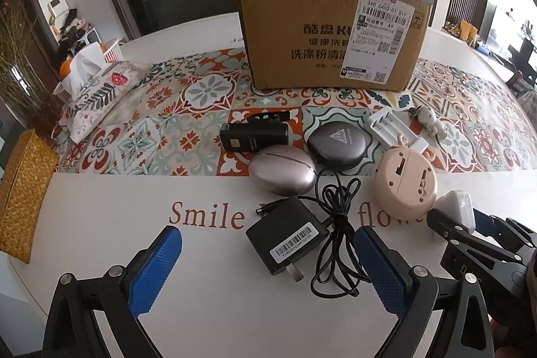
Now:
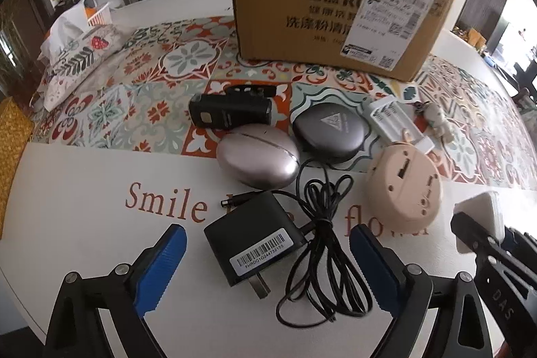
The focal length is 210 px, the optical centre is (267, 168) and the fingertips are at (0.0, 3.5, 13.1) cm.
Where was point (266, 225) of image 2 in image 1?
[295, 222]
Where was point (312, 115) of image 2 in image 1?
[322, 133]
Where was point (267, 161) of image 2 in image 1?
[291, 173]
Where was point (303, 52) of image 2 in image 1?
[308, 79]
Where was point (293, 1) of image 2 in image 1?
[295, 36]
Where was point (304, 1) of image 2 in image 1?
[304, 35]
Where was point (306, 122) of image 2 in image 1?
[317, 139]
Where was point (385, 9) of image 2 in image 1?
[372, 31]
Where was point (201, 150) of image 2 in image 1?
[233, 170]
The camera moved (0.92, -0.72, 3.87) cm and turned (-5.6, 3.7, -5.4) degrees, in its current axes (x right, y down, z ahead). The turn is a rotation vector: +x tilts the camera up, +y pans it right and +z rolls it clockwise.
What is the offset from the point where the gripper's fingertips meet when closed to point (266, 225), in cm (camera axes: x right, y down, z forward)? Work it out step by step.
Same point in image 1: (295, 222)
Lens distortion: small
Corrected for the turn = (295, 222) rotated by (5.6, -3.7, 5.4) degrees = (277, 202)
Disparity in y = 202 - 225 = -23 px
Pixels from centre = 202 - 168 = 34 px
Depth = (focal length * move down - pixels from centre * move ahead) / disparity = (210 * (-0.72) - 34 * 3.87) / (-23) = (-151.2 - 131.58) / (-23) = -282.78 / (-23) = 12.3 cm
Right of the camera = (x - centre x) * depth / focal length = (266 - 267) * 12.3 / 210 = -0.1 cm
Down from the camera = (y - centre y) * depth / focal length = (225 - 168) * 12.3 / 210 = 3.3 cm
From the fingertips = (right, down, depth) - fingertips = (-0.1, 3.3, 12.3) - (0.0, 3.5, 13.1) = (-0.1, -0.2, -0.8) cm
Is that point where the fingertips would close? yes
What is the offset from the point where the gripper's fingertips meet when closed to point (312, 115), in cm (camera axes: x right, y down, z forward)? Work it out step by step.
Same point in image 1: (322, 133)
Lens distortion: small
Corrected for the turn = (322, 133) rotated by (5.6, -3.7, 5.4) degrees = (313, 117)
Disparity in y = 117 - 115 = 2 px, too small to triangulate
Depth ~ 16.3 cm
Right of the camera ~ 3.6 cm
Down from the camera ~ -4.3 cm
From the fingertips = (right, down, depth) - fingertips = (3.6, -4.3, 16.3) - (0.0, 3.5, 13.1) = (3.6, -7.8, 3.2) cm
Is that point where the fingertips would close? no
